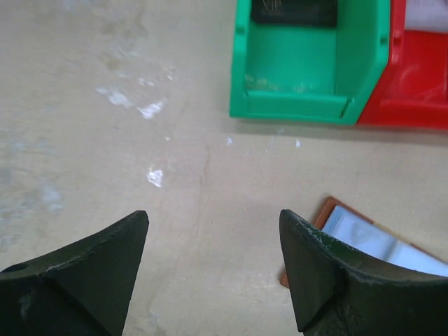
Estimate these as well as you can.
jaw tips to the red plastic bin at (407,73) forward along the gripper's axis ... 7.2in
lateral correction for the red plastic bin at (407,73) ... Right
range to the green plastic bin at (296,73) from gripper tips ... 8.0in
